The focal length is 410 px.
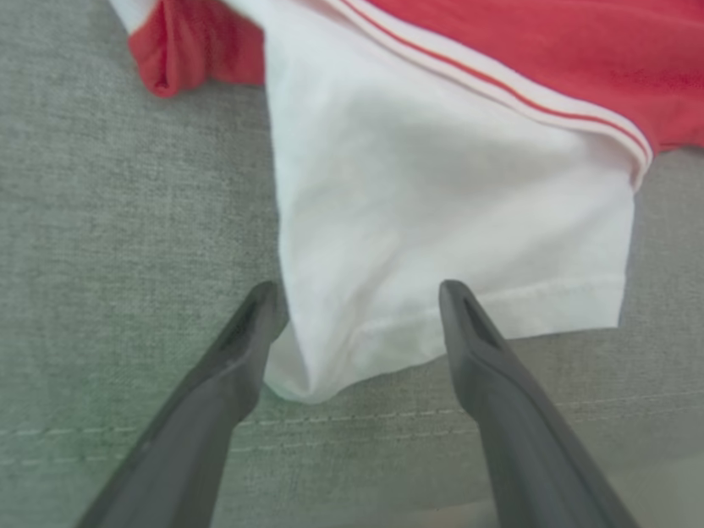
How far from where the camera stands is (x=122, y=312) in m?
0.10

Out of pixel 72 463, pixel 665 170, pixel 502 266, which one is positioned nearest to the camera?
pixel 72 463

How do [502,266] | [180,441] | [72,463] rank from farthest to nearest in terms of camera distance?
[502,266] > [72,463] > [180,441]

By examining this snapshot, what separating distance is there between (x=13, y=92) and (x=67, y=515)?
102mm

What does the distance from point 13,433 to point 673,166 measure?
25.6 centimetres

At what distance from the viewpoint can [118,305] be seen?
0.10 m

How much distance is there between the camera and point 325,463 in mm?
120

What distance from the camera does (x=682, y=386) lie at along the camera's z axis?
0.17m

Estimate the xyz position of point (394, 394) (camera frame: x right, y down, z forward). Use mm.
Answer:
(13, 41, 126)

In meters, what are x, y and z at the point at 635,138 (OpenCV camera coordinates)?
(0.105, -0.047, 0.151)

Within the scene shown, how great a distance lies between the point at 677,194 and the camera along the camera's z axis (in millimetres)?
180

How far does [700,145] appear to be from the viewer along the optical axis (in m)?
0.20

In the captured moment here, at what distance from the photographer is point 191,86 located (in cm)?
10.8

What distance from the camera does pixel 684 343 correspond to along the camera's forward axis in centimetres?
17.4

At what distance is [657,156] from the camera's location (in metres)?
0.18

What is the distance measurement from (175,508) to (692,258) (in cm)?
21.8

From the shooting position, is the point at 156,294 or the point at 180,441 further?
the point at 156,294

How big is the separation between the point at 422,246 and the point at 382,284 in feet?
0.06

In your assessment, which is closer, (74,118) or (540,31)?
(74,118)

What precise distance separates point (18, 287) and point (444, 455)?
0.424 ft

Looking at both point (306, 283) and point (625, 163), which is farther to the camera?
point (625, 163)

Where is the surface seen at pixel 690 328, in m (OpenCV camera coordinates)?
(0.150, 0.029, 0.176)

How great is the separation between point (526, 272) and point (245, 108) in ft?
0.34
